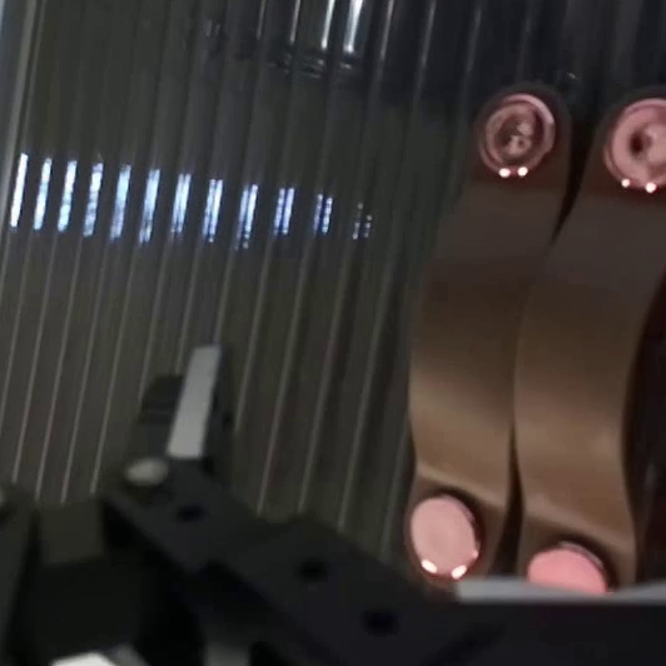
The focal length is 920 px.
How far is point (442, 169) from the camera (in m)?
0.18
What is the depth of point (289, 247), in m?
0.21
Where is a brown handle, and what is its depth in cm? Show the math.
Pixel: (655, 150)
Edge pixels: (559, 543), (649, 91)
Apparent size = sqrt((649 - 559)^2 + (543 - 91)^2) = 461 px
Physical size: about 7.7 cm
Distance = focal length * physical size / apparent size = 920 * 7.7 / 461 = 15.4 cm
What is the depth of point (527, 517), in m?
0.16
